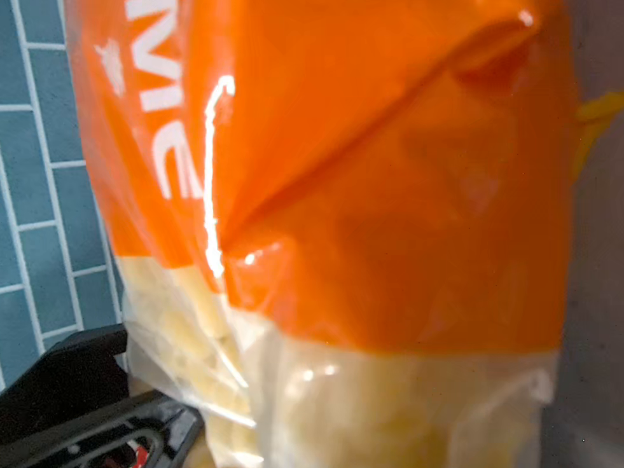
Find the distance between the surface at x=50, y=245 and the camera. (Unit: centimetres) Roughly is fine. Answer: 59 centimetres
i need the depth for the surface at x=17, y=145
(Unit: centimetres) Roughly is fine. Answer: 56 centimetres
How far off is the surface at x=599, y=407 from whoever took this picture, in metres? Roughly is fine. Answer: 0.10 metres
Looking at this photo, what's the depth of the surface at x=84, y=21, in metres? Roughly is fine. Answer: 0.10 metres
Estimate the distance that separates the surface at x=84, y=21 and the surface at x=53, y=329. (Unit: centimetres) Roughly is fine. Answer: 58 centimetres
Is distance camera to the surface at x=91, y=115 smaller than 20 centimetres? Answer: Yes
